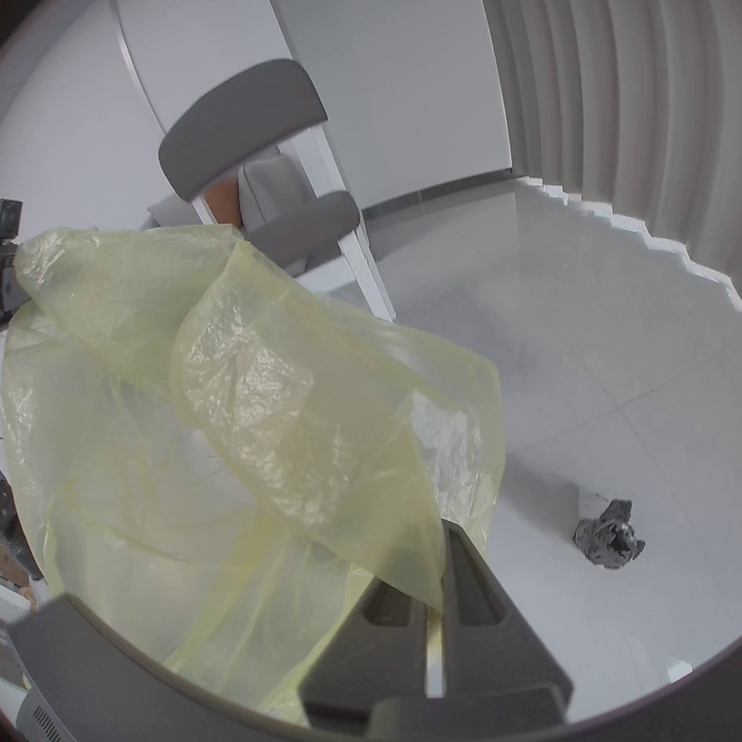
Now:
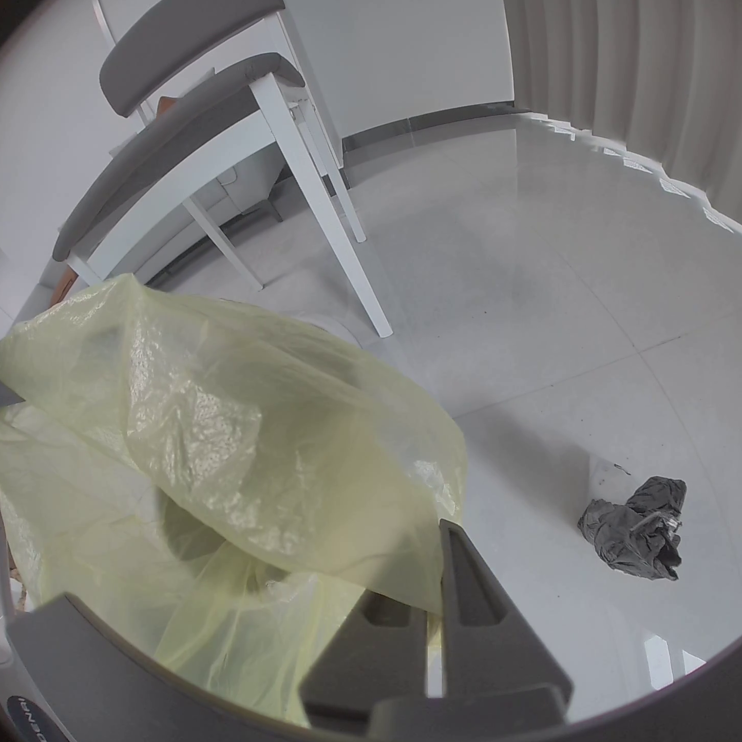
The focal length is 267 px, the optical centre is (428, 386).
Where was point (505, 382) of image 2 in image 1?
[515, 438]
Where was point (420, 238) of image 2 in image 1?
[442, 317]
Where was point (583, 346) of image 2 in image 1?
[573, 407]
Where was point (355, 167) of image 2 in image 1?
[374, 236]
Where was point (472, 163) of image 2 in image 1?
[480, 239]
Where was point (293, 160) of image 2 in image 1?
[367, 290]
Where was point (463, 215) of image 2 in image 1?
[476, 295]
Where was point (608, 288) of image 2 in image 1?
[594, 356]
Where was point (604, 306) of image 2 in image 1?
[590, 372]
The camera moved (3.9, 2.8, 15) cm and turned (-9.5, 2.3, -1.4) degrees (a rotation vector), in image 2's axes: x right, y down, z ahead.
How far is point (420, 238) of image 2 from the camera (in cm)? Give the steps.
Match in image 1: (442, 317)
Lens distortion: too large to triangulate
Estimated depth ≈ 62.8 cm
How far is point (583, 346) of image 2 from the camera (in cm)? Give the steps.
Match in image 1: (573, 407)
Lens distortion: too large to triangulate
Estimated depth ≈ 40.5 cm
